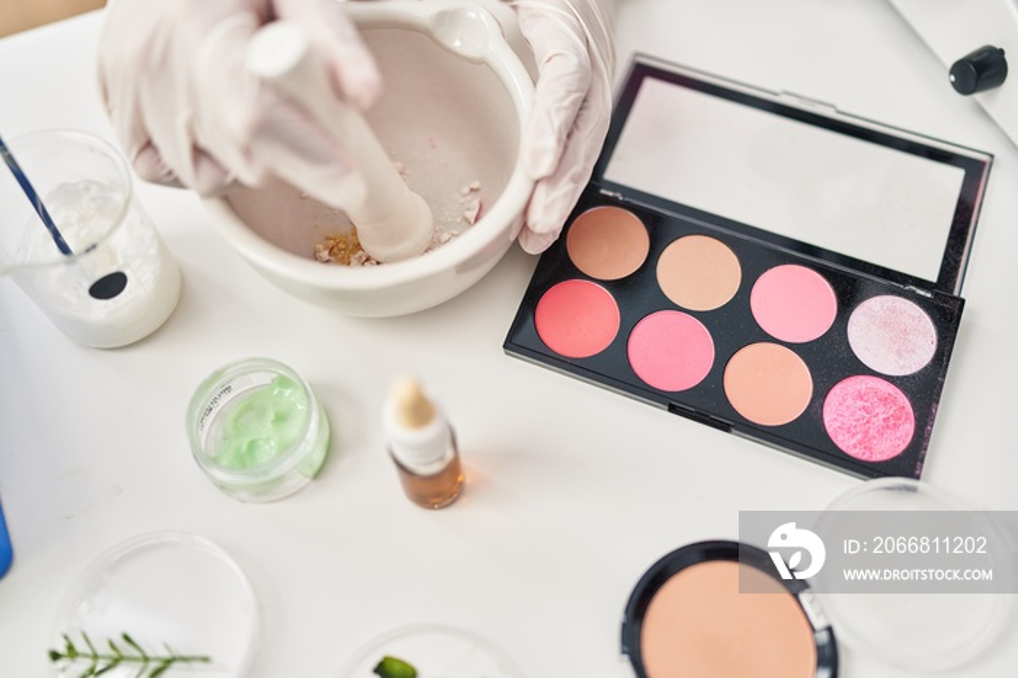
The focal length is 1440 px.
Tell me how far into the scene the amber dropper bottle at (422, 445) sits, measured from the camera. Measure in centimetres.
55.5
For my lab report, what is the width of the white pestle at (378, 176) (centimetres)?
3.8
how long is the thing, the compact lid at (794, 175)
Measure in centimetres.
17.8
Would a ruler show the powder compact at (762, 271) as wider than 10 cm? (yes/no)
Yes
